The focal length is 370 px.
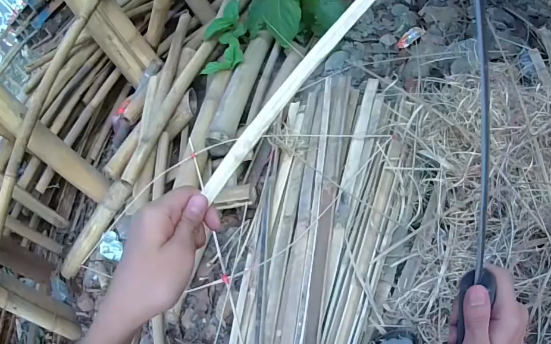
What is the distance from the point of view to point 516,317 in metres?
0.232

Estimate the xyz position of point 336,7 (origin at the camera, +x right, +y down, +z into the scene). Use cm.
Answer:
(17.7, -53.9, 109.7)

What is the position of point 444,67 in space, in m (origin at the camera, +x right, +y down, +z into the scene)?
(0.481, -0.315, 0.960)

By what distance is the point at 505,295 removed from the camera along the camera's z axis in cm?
24.3

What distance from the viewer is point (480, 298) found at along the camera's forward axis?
0.234 m

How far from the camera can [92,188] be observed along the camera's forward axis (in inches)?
47.24

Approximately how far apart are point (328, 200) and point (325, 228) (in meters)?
0.069

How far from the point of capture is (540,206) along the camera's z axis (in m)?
0.574

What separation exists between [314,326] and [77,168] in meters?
0.985

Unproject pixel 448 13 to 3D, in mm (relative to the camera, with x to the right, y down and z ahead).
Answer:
(576, -572, 1092)

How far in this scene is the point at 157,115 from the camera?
1.099 metres

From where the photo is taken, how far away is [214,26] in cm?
123.4

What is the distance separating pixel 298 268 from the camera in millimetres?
767

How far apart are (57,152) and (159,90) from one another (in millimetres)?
429

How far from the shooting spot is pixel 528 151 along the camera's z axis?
2.118ft
